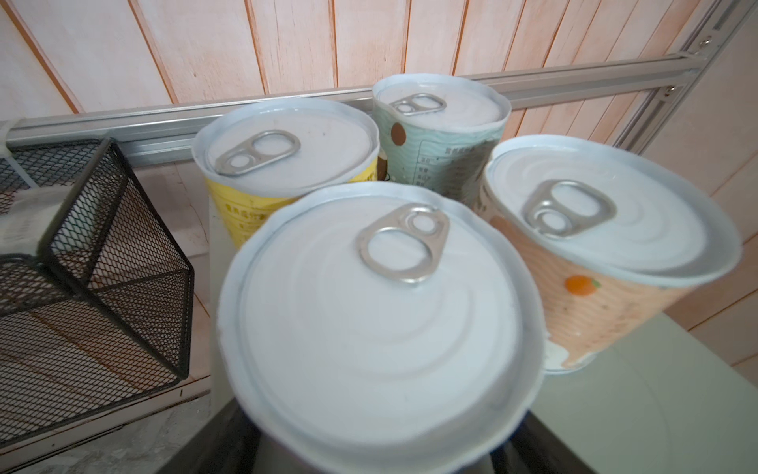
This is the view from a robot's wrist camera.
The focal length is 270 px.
> 3.3 cm of clearance, enough for the pull-tab tin at pixel (406, 219)?
Yes
> Nearer to camera: the pull-tab tin at pixel (406, 219), or the green-labelled can at pixel (440, 117)?
pull-tab tin
